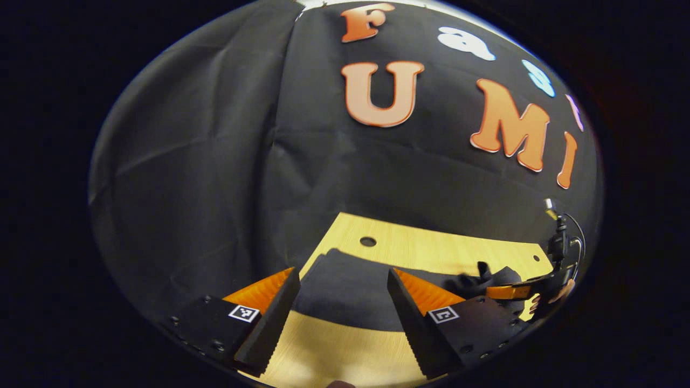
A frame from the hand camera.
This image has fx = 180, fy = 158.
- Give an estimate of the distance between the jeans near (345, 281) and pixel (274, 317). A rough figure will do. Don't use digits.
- Three hundred thirty-eight millimetres
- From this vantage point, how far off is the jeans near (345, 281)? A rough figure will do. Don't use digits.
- Three hundred seventy-three millimetres
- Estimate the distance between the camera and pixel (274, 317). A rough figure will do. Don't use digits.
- Seventy-one millimetres
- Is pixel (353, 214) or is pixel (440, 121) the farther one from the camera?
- Pixel (353, 214)
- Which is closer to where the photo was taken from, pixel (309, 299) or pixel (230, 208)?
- Pixel (309, 299)
